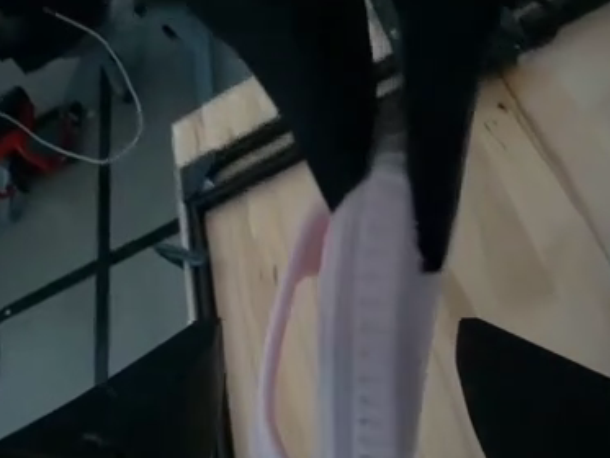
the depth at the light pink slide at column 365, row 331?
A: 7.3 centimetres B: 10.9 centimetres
B

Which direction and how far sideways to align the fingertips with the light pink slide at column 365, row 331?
0.5 centimetres right.

